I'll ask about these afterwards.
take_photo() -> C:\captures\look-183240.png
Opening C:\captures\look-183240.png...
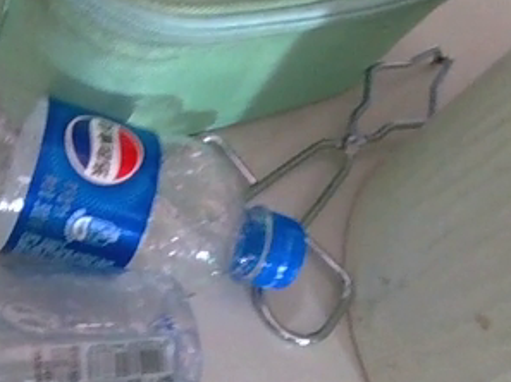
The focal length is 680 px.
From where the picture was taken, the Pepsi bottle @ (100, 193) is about 21.1 centimeters away.
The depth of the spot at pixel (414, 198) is 28.8 centimeters.
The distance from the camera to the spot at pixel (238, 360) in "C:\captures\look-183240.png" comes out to 27.3 centimeters.
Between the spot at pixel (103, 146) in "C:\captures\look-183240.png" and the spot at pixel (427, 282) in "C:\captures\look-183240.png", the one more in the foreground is the spot at pixel (103, 146) in "C:\captures\look-183240.png".
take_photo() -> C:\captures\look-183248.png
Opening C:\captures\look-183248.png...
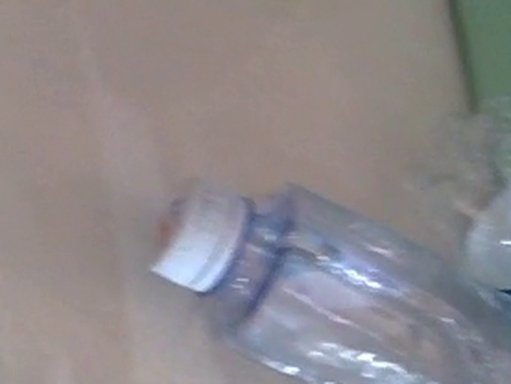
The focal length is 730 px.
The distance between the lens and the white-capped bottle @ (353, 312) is 21.6 centimeters.
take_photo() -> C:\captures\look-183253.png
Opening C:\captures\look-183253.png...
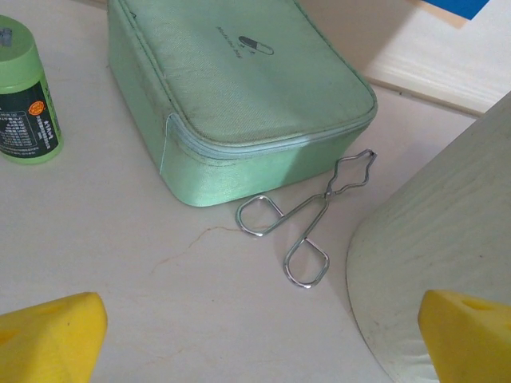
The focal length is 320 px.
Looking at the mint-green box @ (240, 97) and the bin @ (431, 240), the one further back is the mint-green box.
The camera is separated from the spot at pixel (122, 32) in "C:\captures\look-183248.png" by 26.4 centimeters.
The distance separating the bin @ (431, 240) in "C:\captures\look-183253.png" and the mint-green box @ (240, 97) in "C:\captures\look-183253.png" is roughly 18.5 centimeters.
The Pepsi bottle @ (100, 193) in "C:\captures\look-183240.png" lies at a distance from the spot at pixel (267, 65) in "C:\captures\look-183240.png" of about 10.0 centimeters.
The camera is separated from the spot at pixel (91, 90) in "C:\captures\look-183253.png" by 33.4 centimeters.
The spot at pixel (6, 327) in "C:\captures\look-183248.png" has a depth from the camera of 21.2 centimeters.
